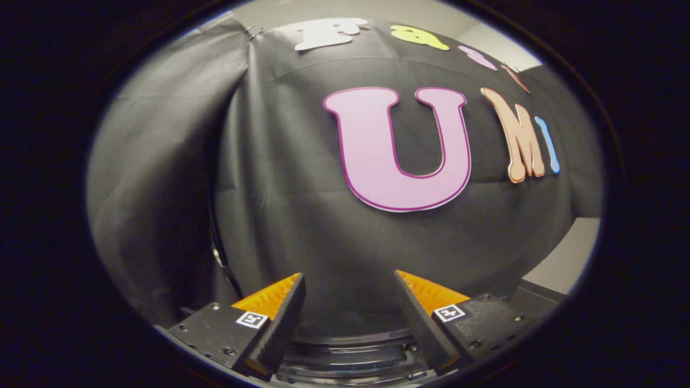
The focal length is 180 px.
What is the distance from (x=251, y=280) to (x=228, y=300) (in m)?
0.083

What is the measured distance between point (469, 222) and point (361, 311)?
1.079 ft

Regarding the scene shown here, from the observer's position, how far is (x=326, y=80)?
300mm

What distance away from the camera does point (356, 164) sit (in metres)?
0.307

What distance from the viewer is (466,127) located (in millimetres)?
287

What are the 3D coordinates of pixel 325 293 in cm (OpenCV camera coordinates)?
(-5.0, 22.2, 32.1)

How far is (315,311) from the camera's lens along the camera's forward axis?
0.325 metres

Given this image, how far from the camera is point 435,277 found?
0.322 m

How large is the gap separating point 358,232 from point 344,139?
0.197 meters

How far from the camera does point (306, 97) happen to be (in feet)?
1.005

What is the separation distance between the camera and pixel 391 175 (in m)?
0.306

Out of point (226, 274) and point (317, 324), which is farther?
point (317, 324)

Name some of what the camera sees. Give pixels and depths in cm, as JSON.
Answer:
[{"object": "black cloth wall", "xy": [302, 215], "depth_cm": 31.2}]

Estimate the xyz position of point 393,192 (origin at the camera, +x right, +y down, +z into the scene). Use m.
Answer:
(0.077, -0.019, 0.308)

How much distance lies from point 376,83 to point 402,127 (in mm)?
135

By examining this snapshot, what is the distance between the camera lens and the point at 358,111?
29.7 cm
